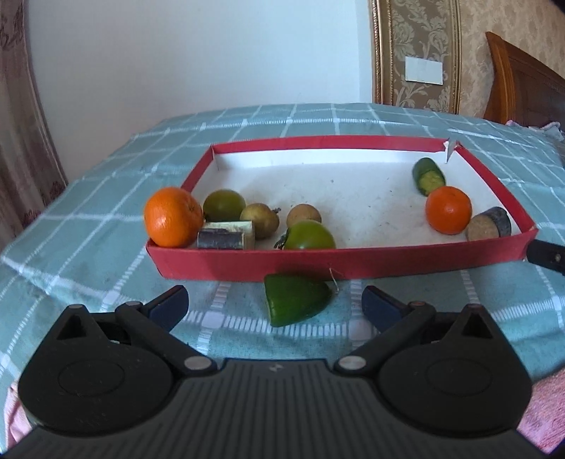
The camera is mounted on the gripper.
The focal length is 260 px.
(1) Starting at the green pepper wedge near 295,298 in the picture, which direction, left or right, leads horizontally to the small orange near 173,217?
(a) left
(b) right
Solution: a
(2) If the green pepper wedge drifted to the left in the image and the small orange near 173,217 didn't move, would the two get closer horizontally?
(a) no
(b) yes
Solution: b
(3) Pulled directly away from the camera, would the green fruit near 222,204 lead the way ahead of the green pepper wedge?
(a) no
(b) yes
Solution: b
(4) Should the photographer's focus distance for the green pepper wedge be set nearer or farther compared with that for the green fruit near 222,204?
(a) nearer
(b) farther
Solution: a
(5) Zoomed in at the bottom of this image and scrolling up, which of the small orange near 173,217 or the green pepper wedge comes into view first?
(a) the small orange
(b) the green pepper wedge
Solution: b
